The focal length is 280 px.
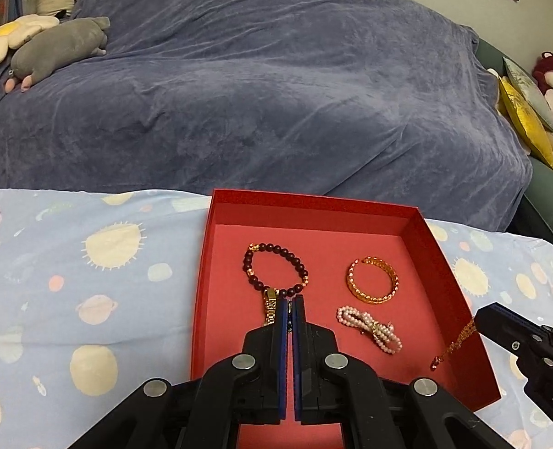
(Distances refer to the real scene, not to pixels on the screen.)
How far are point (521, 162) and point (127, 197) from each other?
4.328ft

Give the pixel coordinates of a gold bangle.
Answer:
(373,280)

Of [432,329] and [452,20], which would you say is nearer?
[432,329]

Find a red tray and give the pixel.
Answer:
(205, 276)

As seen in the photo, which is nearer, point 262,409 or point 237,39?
point 262,409

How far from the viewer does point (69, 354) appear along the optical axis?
17.2 centimetres

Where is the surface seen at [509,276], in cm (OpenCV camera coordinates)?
(36.4, 7.8, 32.9)

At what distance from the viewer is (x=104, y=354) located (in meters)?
0.183

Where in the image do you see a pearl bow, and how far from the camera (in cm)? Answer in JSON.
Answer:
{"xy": [370, 329], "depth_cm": 23.3}

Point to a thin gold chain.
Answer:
(456, 344)

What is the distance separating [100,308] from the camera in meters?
0.211

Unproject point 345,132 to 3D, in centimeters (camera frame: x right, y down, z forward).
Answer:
(18.1, -24.7, 71.4)

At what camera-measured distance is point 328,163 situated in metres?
0.747

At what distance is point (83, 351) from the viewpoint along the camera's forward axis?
17.9cm

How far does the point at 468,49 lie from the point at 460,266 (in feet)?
4.719

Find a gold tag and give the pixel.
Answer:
[271, 303]

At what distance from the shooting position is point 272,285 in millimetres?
265

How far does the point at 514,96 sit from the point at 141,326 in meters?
1.635

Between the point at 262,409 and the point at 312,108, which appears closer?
the point at 262,409

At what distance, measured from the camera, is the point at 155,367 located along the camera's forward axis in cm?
18.8

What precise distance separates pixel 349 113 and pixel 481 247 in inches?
19.59

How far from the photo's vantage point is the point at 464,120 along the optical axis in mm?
859

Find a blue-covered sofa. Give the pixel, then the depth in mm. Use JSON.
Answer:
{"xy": [267, 88], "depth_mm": 692}
